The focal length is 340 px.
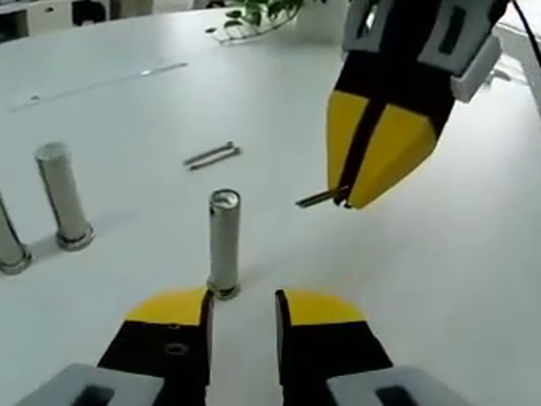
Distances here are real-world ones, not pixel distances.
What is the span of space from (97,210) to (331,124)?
170mm

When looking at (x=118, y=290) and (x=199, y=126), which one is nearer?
(x=118, y=290)

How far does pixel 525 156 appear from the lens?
37.0 centimetres

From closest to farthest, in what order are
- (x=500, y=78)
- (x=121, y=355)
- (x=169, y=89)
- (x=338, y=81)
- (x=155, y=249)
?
(x=121, y=355) → (x=338, y=81) → (x=155, y=249) → (x=169, y=89) → (x=500, y=78)

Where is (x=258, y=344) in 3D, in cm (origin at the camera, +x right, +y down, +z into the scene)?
(-0.4, 7.1, 15.8)

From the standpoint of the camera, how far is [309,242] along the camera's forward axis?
220 millimetres

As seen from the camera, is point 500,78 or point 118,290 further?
point 500,78

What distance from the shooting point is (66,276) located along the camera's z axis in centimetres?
16.8

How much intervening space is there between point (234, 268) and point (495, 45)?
160 millimetres

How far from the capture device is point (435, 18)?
12.3 centimetres

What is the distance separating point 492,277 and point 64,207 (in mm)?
283

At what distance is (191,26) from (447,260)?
2.901 feet

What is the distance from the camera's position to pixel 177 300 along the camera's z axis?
0.325 ft

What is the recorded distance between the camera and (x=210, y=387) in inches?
5.37

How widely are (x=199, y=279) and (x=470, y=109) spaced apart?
537 millimetres

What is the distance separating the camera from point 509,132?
43.3 cm

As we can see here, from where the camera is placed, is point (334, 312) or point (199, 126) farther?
point (199, 126)

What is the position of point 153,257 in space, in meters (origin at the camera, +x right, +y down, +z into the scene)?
(-0.069, 0.034, 0.193)

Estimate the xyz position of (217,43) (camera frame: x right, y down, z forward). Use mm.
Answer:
(-111, -338, 656)

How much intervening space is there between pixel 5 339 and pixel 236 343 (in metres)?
0.122

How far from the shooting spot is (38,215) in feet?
0.657

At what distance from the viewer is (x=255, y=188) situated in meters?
0.261

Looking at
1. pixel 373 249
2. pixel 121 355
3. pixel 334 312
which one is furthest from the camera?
pixel 373 249
